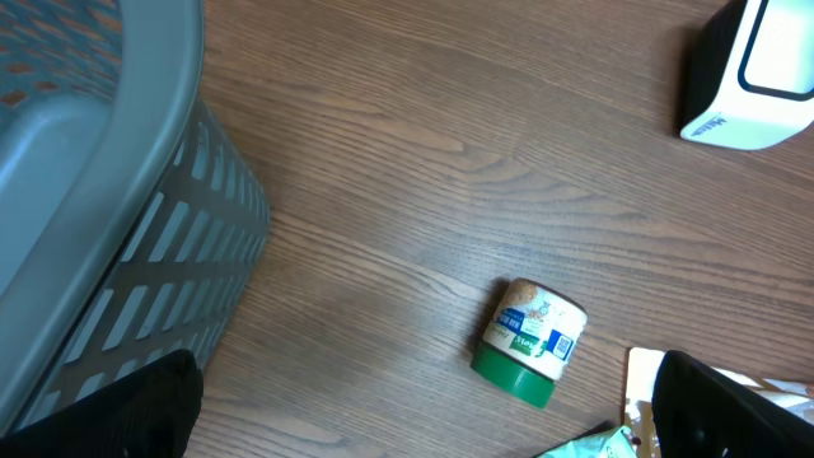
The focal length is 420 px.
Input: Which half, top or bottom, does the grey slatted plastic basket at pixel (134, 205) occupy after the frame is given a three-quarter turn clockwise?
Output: Bottom
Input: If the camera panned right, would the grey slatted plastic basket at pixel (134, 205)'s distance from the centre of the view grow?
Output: Yes
